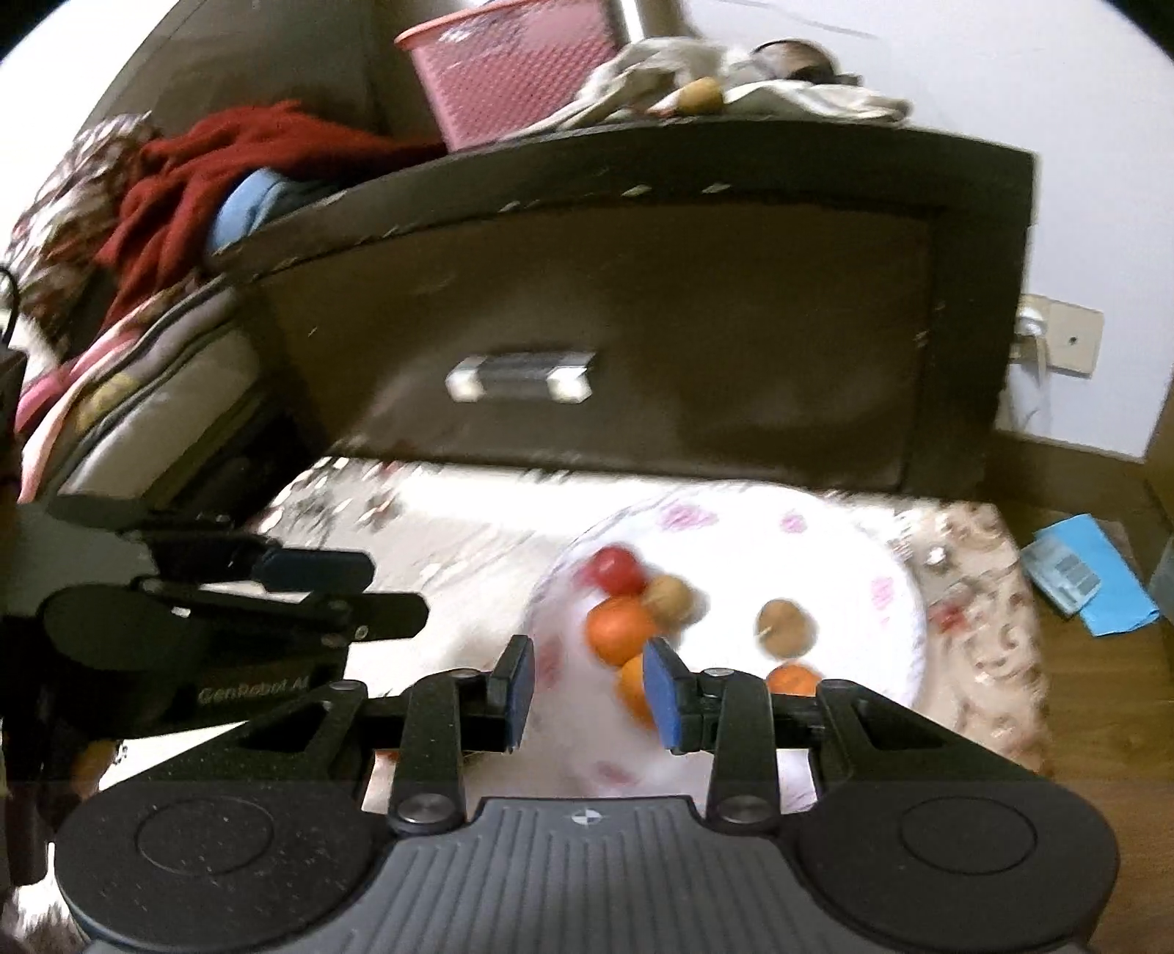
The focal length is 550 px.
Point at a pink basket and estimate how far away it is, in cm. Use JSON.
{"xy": [495, 67], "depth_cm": 35.7}
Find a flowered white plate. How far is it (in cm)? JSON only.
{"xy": [748, 544], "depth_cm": 28.1}
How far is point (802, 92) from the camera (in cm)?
22.3
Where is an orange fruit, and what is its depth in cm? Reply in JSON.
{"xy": [617, 627], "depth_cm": 23.6}
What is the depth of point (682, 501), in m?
0.293
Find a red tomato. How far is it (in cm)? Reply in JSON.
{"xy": [613, 568], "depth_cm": 25.7}
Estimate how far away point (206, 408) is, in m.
0.387
